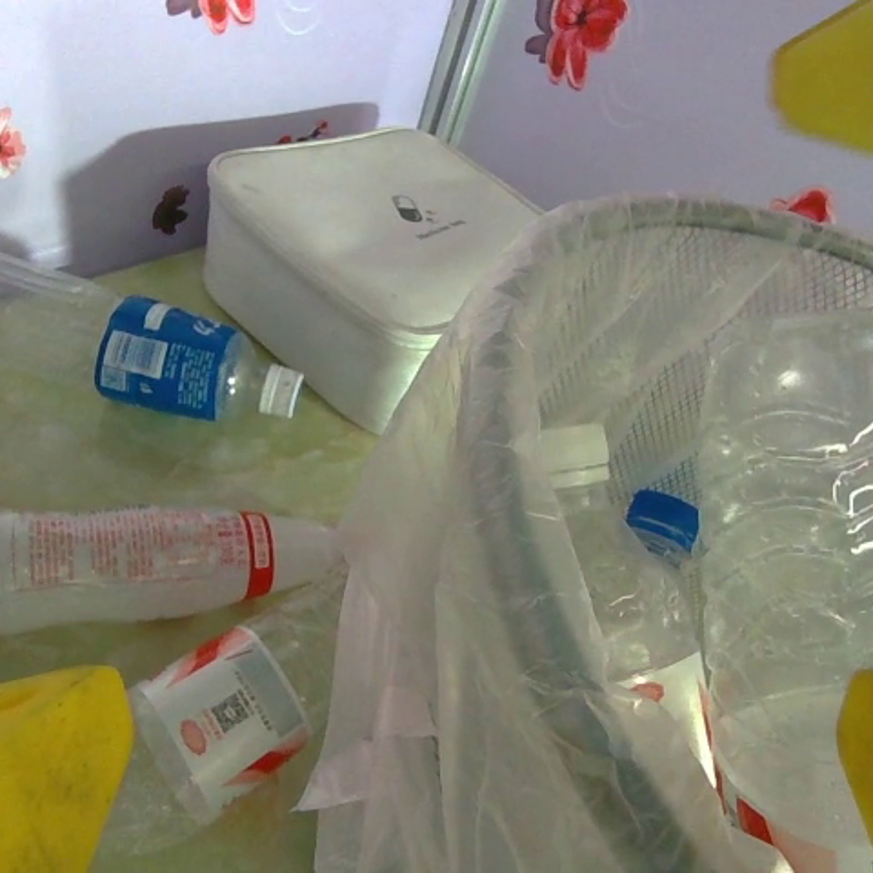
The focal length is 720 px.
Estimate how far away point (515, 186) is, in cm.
75.7
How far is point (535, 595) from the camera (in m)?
0.099
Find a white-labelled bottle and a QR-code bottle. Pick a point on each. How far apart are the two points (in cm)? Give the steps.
White-labelled bottle: at (2, 571), depth ≈ 29.5 cm
QR-code bottle: at (237, 708), depth ≈ 28.6 cm
Gap in the image plane ≈ 11.4 cm
Depth gap = 29.5 - 28.6 = 0.9 cm
Straight-line distance = √(gap in the image plane² + depth gap²) = √(11.4² + 0.9²) = 11.4 cm
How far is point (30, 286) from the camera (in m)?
0.405
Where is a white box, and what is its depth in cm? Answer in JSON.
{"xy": [350, 244], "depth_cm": 48.6}
